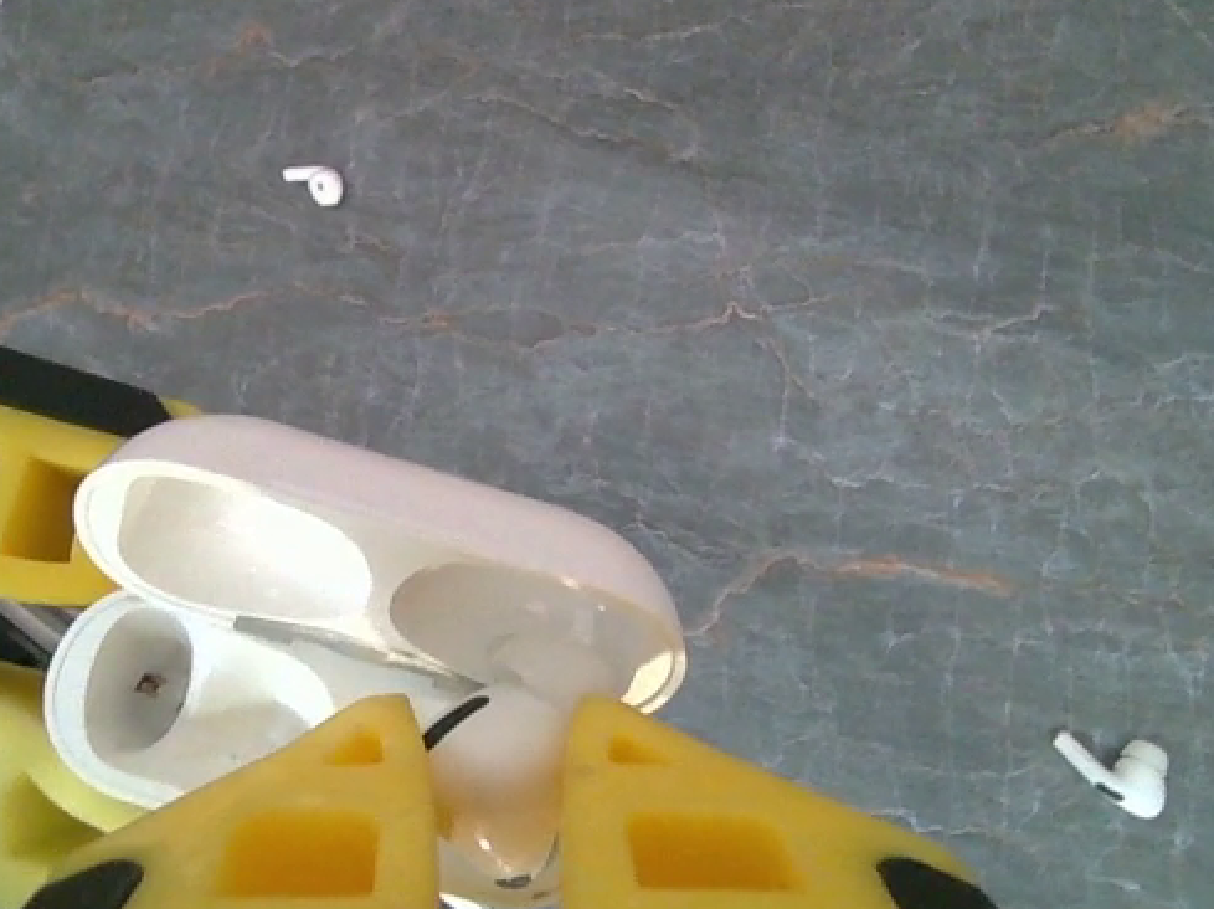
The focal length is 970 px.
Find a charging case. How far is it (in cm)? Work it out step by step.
Pixel: (304, 574)
Opposite edges: (67, 631), (604, 529)
Apparent size = sqrt((604 - 67)**2 + (631 - 529)**2) = 547 px
Real size ~ 5.6 cm
Distance = focal length * real size / apparent size = 970 * 5.6 / 547 = 9.9 cm
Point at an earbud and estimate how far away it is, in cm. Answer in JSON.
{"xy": [1135, 781], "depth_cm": 30.4}
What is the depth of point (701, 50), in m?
0.392
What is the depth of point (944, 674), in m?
0.330
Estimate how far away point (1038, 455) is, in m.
0.330
